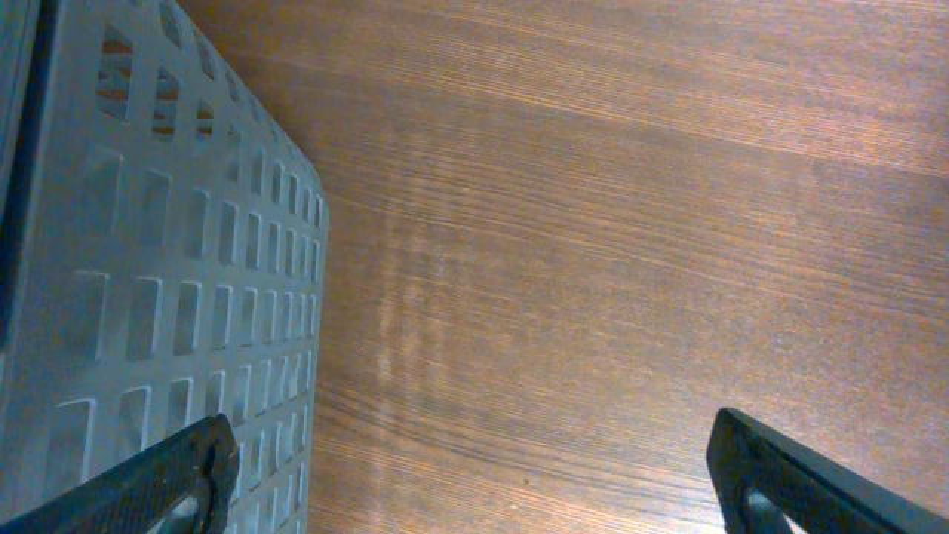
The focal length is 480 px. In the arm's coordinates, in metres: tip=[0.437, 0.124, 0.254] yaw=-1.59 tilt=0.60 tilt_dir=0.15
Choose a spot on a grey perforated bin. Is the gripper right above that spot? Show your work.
Grey perforated bin: at (163, 325)
Where the gripper would land: (514, 361)
Gap right in the image ≈ -0.115 m
Gap up in the image ≈ 0.022 m
Image right, in the arm's axes = (cos(yaw), sin(yaw)) = (cos(-1.59), sin(-1.59)) = (-0.019, -1.000)
Image up, in the arm's axes = (-sin(yaw), cos(yaw)) = (1.000, -0.019)
Move = gap right * image right + gap up * image up = -0.115 * (-0.019, -1.000) + 0.022 * (1.000, -0.019) = (0.024, 0.115) m
Goal = tip + move = (0.437, 0.124) + (0.024, 0.115) = (0.461, 0.239) m
Length of the move = sqrt(0.024^2 + 0.115^2) = 0.117 m
Lined up (within 0.02 m)? 0.117 >= 0.02, so no
